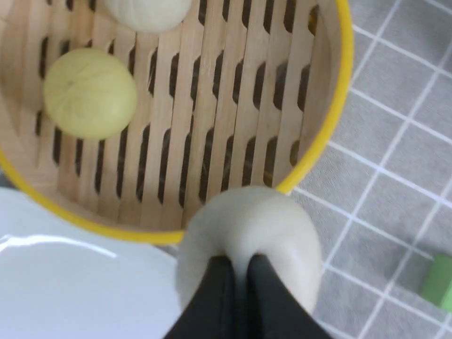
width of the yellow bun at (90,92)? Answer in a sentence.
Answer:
That'd be about 0.053m.
